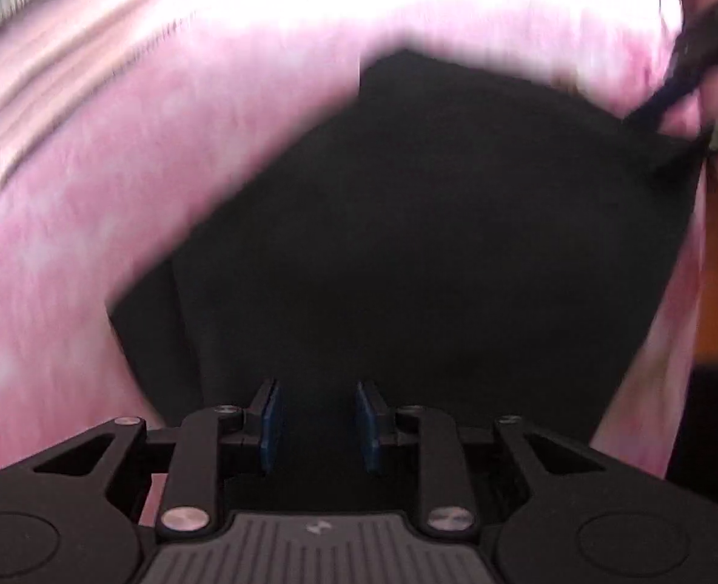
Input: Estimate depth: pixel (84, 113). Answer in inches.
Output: Around 25 in.
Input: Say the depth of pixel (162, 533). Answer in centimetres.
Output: The depth is 6 cm.
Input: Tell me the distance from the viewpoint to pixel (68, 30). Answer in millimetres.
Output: Roughly 511 mm from the viewpoint.
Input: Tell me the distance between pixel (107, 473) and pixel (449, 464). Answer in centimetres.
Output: Straight line: 6 cm.
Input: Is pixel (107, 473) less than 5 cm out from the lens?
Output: No.
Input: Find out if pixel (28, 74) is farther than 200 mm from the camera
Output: Yes.
